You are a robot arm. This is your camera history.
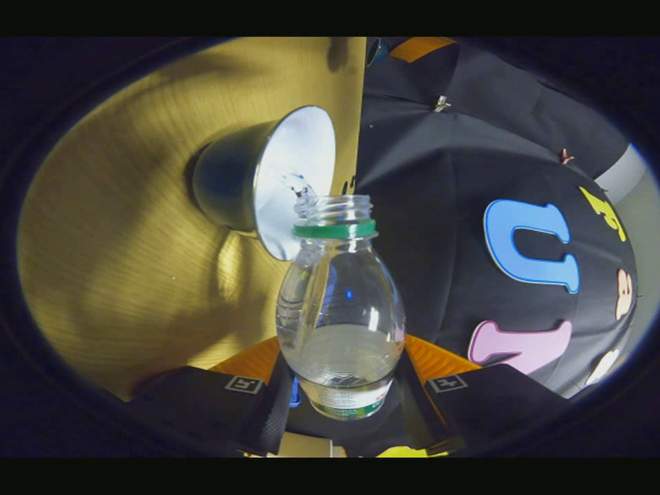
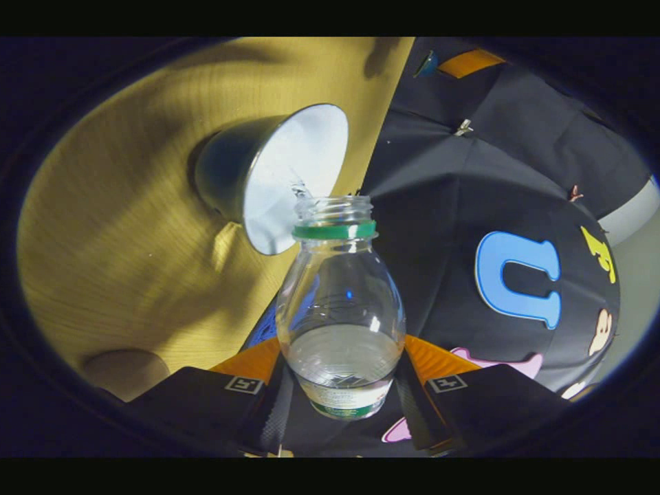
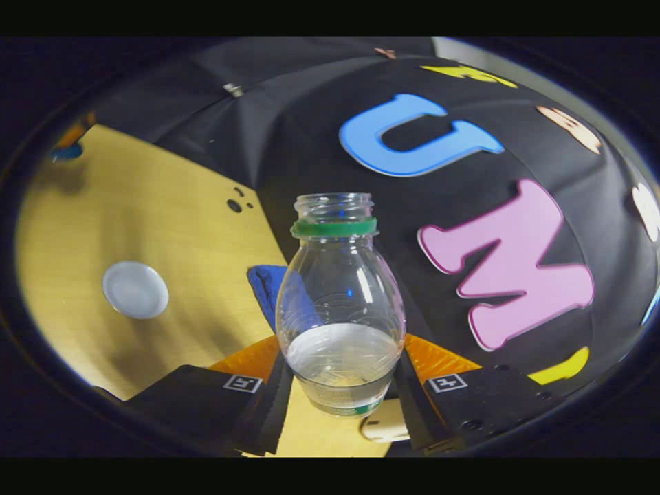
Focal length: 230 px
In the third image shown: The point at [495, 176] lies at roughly 32 cm from the camera.
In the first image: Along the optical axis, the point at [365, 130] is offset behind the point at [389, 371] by 39 cm.
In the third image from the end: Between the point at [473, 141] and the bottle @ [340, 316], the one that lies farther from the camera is the point at [473, 141].
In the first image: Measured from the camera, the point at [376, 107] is 46 cm away.
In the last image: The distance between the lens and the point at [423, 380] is 7 cm.
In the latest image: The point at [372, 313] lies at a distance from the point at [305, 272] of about 3 cm.
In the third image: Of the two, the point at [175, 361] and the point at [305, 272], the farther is the point at [175, 361].
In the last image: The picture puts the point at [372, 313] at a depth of 9 cm.
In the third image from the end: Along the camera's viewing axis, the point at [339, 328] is 9 cm out.
